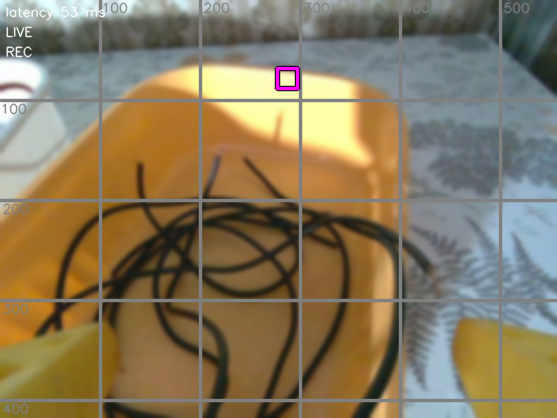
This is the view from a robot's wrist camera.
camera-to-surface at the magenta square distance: 22 cm
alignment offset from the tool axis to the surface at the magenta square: right: 0 cm / up: 6 cm
